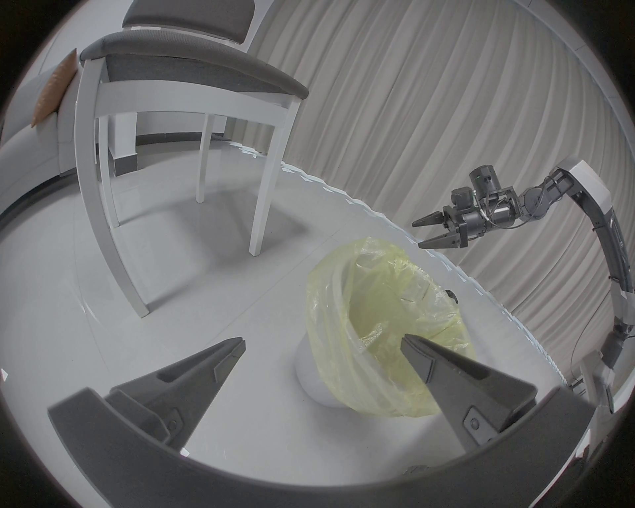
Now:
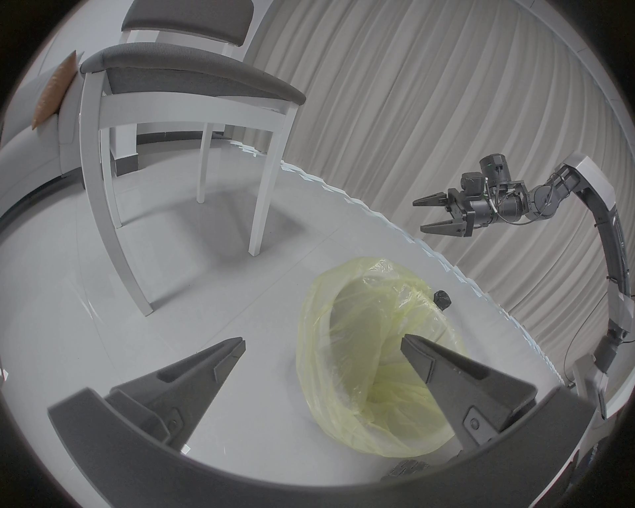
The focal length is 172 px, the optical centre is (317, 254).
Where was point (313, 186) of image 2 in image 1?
[314, 186]
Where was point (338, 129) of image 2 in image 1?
[338, 129]
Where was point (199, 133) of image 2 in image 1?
[199, 133]
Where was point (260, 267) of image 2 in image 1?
[261, 267]
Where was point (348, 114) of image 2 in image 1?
[348, 115]
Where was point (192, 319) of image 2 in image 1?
[191, 321]
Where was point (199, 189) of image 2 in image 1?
[199, 188]
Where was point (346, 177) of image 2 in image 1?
[347, 178]
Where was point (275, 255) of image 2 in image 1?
[276, 255]
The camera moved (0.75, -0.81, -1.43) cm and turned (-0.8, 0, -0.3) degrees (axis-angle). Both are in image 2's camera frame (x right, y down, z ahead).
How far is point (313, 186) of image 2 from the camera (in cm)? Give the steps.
In image 1: (314, 186)
Lens distortion: small
Without the rotation = (314, 186) rotated by (0.8, 0, 0.3) degrees = (314, 183)
Disparity in y = 183 - 186 = -3 px, too small to triangulate
Depth by eye ~ 126.3 cm
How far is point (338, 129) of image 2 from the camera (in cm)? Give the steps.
In image 1: (338, 129)
Lens distortion: too large to triangulate
Depth by eye ~ 113.9 cm
